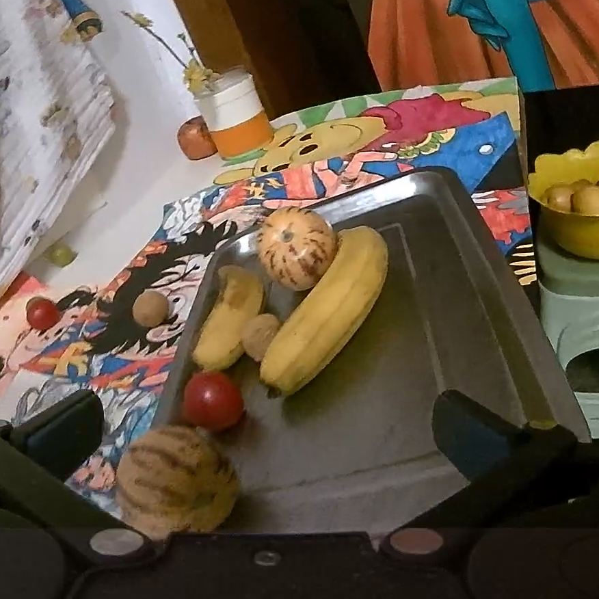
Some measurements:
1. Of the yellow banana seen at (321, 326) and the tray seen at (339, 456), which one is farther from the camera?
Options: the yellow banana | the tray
the yellow banana
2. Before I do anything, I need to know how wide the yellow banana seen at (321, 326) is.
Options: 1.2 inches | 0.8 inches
1.2 inches
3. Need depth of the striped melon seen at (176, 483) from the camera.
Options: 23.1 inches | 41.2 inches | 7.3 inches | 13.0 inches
7.3 inches
